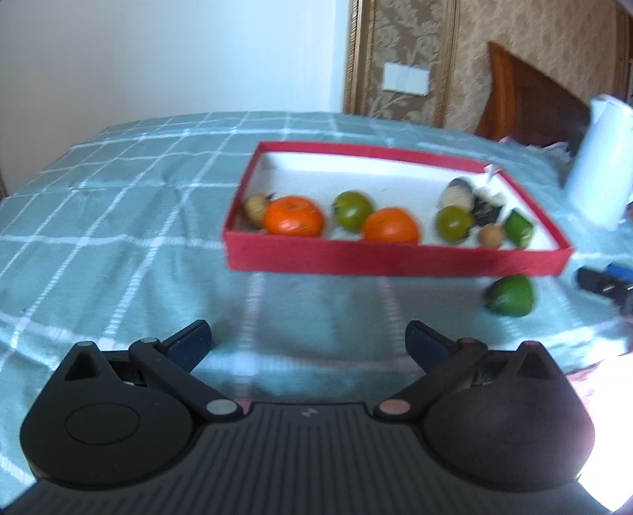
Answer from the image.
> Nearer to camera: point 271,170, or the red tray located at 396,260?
The red tray located at 396,260
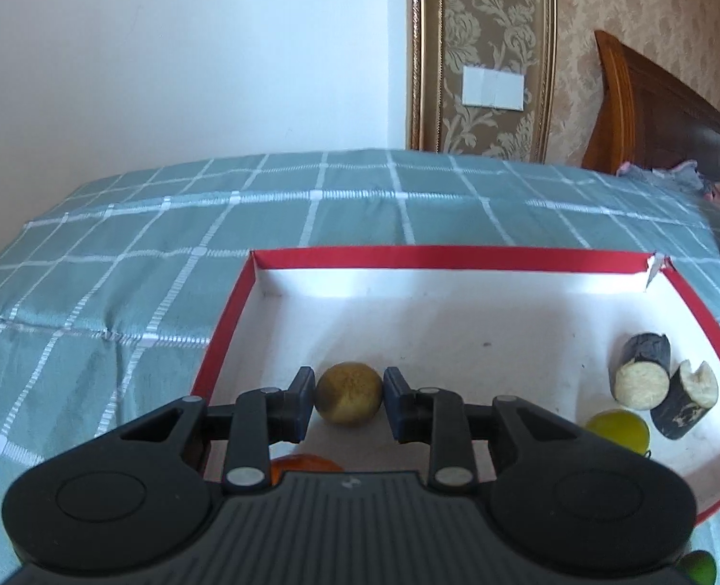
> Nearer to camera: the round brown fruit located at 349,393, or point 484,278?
The round brown fruit located at 349,393
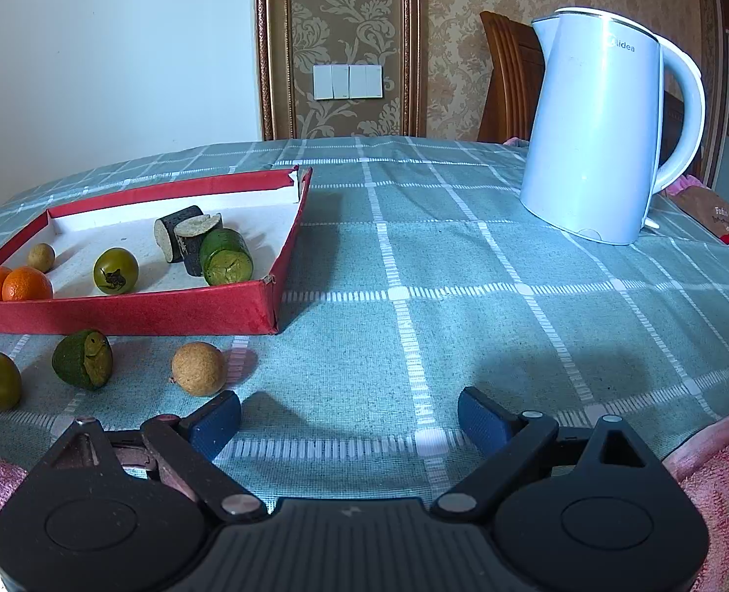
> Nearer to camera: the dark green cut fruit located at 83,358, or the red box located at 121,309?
The dark green cut fruit
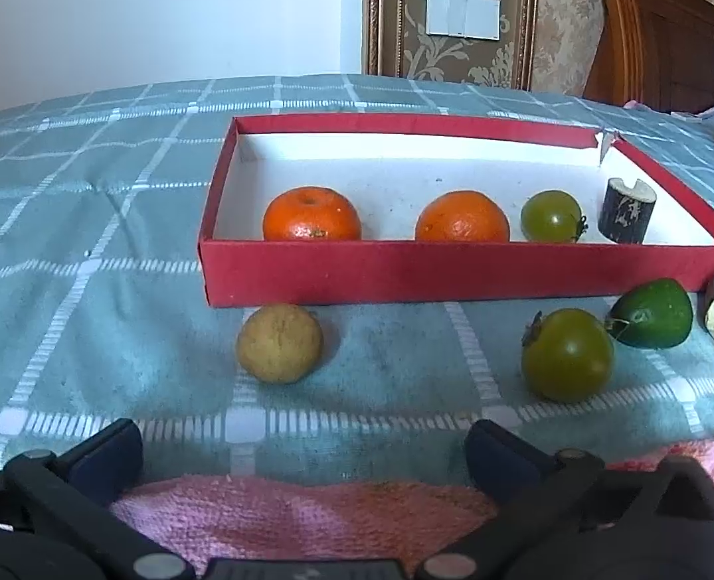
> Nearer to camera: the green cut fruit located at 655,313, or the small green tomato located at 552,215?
The green cut fruit
